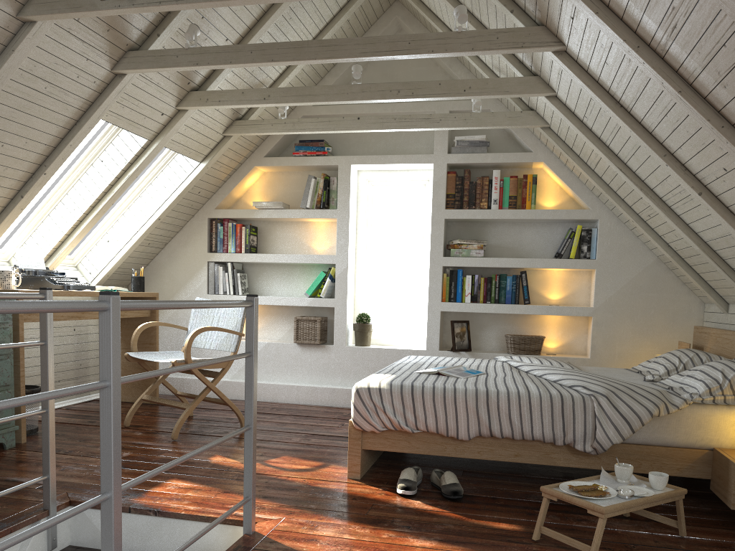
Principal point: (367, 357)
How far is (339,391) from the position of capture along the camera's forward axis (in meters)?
4.68

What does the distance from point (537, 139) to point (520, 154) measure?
0.15 m

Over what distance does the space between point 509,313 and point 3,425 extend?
3.16 m

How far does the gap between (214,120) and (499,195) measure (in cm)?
197

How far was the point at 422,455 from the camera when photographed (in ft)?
11.0

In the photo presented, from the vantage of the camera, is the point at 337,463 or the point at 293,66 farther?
the point at 293,66

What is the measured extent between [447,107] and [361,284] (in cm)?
141

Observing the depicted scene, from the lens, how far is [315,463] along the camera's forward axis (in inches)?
122

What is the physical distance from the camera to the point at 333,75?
455cm

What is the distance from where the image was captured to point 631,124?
2603mm

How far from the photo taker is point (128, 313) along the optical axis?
4.25m

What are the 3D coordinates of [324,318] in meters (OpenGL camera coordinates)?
(-0.33, 0.29, -4.80)

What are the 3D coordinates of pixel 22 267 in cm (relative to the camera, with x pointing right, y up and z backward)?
(-202, 53, -369)

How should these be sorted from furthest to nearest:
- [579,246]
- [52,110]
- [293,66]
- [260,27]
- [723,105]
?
[579,246] → [293,66] → [260,27] → [52,110] → [723,105]

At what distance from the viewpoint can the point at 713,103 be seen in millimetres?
1981

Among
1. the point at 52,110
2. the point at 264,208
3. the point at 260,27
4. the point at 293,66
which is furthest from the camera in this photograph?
the point at 264,208

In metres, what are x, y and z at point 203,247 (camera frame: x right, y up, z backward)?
(-1.27, 0.85, -4.90)

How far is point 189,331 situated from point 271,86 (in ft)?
5.60

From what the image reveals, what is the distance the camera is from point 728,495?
7.67 feet

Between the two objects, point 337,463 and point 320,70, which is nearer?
point 337,463

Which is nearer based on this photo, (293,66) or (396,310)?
(293,66)

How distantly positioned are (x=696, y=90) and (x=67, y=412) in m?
3.94

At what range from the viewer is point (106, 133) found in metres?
3.72
